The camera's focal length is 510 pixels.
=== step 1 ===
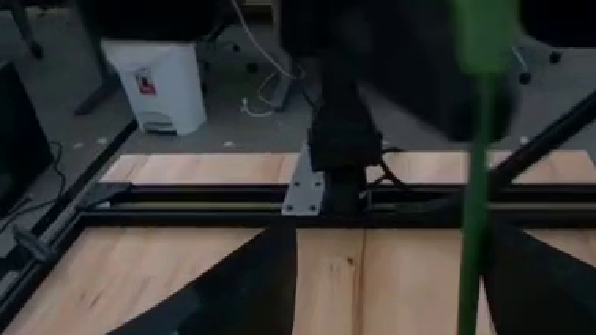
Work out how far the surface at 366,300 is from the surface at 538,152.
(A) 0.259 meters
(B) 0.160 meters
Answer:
A
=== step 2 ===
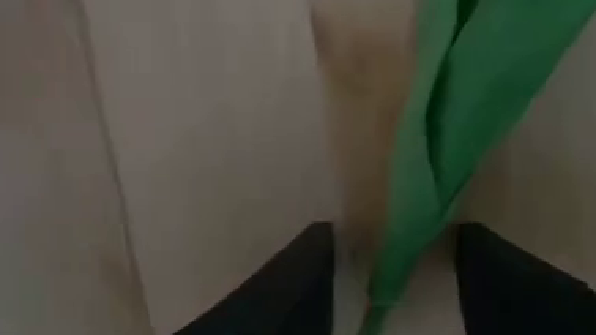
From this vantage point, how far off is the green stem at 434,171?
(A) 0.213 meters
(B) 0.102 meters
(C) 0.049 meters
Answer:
B
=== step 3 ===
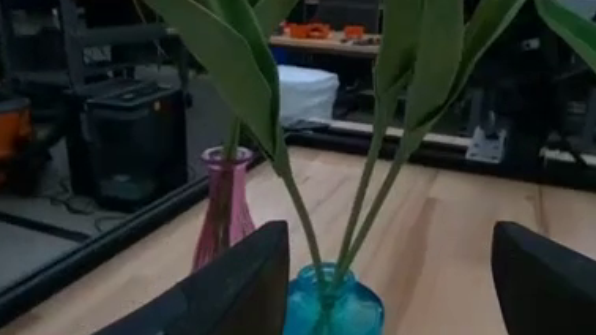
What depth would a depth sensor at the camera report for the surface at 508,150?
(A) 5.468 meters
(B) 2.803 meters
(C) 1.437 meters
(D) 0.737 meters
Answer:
D
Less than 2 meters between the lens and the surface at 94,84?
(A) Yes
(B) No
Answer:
B
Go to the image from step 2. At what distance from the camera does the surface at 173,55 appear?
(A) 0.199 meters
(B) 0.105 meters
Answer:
B
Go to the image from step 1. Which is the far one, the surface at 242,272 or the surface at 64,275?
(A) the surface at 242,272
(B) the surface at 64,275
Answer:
B
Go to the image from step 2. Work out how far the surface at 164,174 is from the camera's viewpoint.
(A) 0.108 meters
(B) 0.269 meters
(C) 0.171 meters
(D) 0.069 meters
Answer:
A
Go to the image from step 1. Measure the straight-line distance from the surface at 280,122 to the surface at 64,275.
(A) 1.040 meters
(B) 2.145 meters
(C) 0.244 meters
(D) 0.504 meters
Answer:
B
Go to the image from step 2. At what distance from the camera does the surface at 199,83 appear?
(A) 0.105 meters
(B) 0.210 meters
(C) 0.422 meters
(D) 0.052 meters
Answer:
A
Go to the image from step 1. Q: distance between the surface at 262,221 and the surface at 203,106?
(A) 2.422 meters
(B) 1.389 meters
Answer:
A
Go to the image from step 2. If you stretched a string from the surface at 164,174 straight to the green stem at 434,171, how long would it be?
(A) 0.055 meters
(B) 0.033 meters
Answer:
A
